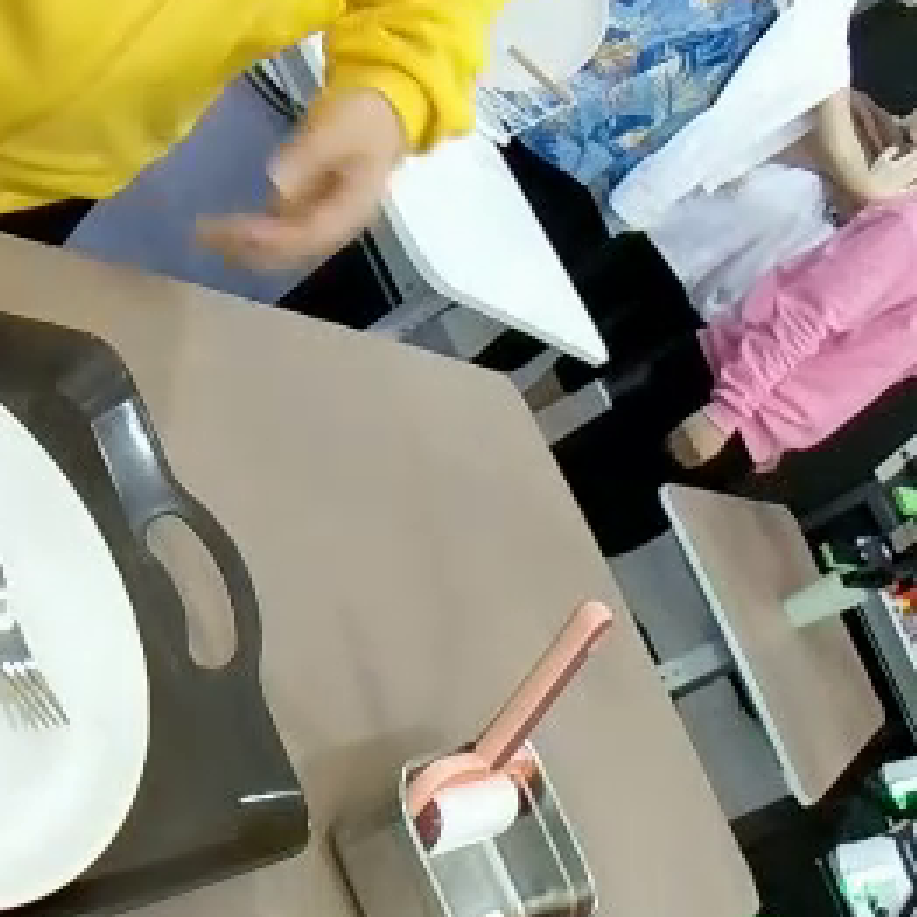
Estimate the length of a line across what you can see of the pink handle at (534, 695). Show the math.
Actual span ≈ 10.8 cm
Opposite edges: (484, 762), (604, 603)
Apparent span = √((604 - 484)² + (762 - 603)²) = 199 px
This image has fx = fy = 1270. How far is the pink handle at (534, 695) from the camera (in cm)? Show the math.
Distance = focal length × actual span / apparent span = 1270 × 10.8 / 199 = 68.9 cm
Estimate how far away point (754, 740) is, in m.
2.174
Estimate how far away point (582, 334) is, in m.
1.690
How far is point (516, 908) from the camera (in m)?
0.761
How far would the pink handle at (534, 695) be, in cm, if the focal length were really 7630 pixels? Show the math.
Distance = focal length × actual span / apparent span = 7630 × 10.8 / 199 = 414.1 cm
